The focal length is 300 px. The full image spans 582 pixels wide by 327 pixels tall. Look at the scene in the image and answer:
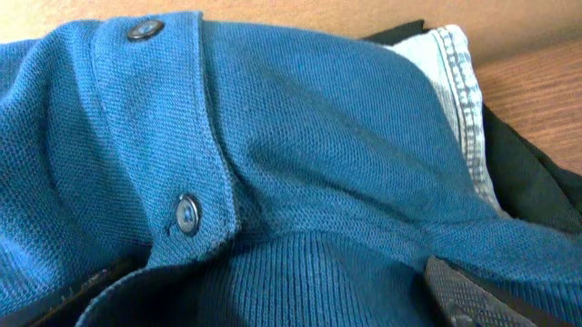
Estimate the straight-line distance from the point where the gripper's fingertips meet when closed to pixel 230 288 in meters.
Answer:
0.023

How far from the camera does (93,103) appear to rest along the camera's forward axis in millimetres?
96

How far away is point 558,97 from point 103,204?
0.832 ft

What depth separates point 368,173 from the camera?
0.302ft

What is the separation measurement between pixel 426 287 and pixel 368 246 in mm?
23

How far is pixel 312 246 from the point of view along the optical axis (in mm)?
80

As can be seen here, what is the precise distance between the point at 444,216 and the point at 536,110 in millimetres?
144

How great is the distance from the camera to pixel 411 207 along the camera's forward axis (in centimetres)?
9.5

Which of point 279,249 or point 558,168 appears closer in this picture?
point 279,249

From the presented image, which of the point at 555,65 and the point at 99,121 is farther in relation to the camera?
the point at 555,65

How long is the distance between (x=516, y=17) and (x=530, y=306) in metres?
0.206

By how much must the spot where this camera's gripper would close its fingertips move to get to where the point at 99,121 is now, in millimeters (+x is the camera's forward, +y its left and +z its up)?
(1, 61, 48)

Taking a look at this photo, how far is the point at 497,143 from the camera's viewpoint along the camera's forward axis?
0.555ft

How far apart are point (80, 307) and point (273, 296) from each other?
4.4cm

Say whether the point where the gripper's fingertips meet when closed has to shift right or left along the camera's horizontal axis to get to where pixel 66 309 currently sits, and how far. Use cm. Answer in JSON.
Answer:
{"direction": "left", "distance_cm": 4.8}

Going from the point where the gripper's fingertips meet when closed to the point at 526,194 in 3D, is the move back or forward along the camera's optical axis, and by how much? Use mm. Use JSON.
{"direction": "forward", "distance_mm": 59}

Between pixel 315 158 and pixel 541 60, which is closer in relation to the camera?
pixel 315 158

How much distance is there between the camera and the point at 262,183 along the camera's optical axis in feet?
0.276

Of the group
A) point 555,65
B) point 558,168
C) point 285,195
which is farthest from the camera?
point 555,65

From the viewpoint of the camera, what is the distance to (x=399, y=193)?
94 millimetres

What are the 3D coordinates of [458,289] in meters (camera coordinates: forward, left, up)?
(0.076, -0.045, -0.033)

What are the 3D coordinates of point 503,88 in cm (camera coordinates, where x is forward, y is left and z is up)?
(19.5, -14.4, 5.0)

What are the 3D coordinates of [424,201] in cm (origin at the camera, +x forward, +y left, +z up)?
(9.6, -4.4, -1.3)

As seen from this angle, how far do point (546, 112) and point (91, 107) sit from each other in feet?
0.792

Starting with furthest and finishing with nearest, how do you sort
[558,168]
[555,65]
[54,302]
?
[555,65]
[558,168]
[54,302]

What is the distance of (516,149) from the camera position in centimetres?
16.5

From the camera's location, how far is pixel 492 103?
191 mm
